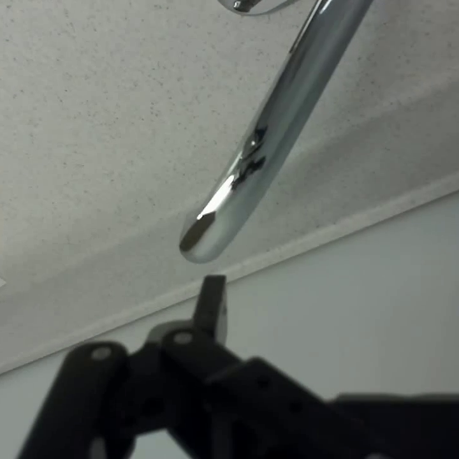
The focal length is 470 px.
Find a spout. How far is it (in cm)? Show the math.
Pixel: (257, 152)
Edges: (256, 116), (296, 139)
Size in the image = sqrt((296 - 256)**2 + (139 - 116)**2) = 46 px
Real size ~ 2.4 cm
Distance = focal length * real size / size in the image = 470 * 2.4 / 46 = 24.5 cm
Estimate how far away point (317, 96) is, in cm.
24.6
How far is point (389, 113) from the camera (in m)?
0.36
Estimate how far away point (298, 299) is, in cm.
30.0
